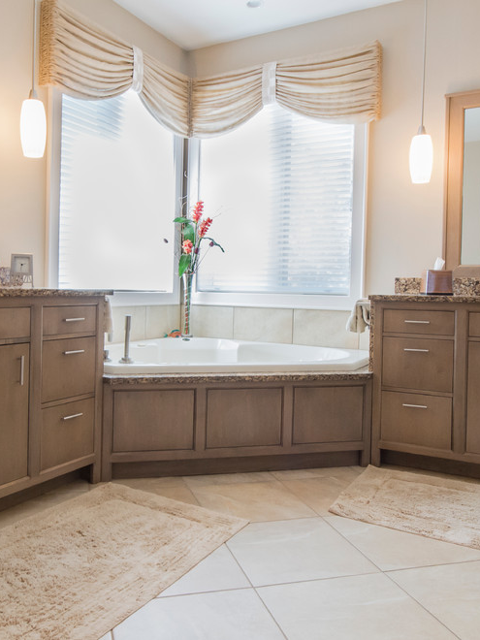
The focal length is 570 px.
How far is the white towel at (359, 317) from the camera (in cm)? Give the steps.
Edge pixels: (367, 298), (355, 333)
Real size ~ 20.1 cm
Apparent size = sqrt((367 - 355)**2 + (333 - 298)**2) = 37 px
Distance = focal length * real size / apparent size = 570 * 20.1 / 37 = 309.6 cm
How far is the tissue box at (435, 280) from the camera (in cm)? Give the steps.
Edge pixels: (422, 282), (452, 282)
Real size ~ 16.5 cm
Apparent size = 452 - 422 = 30 px
Distance = focal length * real size / apparent size = 570 * 16.5 / 30 = 313.5 cm
